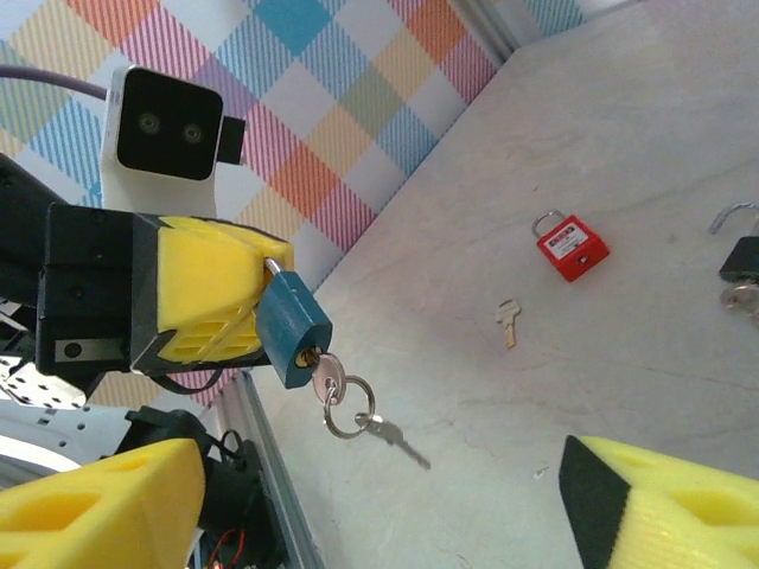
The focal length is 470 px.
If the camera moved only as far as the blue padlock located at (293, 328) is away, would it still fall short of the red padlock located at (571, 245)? yes
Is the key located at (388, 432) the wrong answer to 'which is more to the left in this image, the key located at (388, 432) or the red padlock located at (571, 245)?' no
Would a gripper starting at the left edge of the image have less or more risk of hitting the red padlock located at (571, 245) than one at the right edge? less
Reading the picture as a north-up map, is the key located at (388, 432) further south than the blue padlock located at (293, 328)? yes
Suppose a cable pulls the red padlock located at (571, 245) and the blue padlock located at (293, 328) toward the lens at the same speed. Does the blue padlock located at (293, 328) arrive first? yes
